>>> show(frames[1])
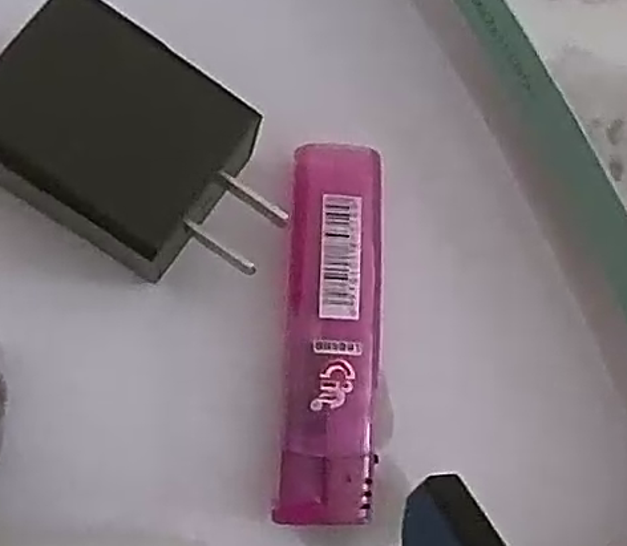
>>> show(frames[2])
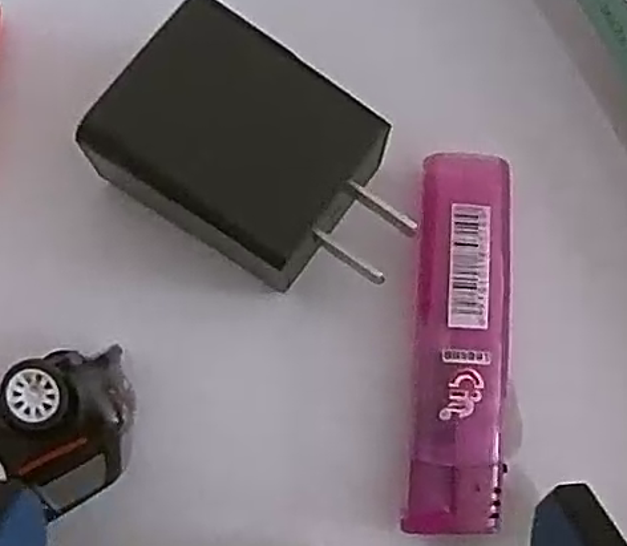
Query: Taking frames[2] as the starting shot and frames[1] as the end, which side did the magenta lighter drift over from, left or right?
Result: right
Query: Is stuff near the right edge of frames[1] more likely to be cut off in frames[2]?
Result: yes
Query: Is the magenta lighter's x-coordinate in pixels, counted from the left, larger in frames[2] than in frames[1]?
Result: yes
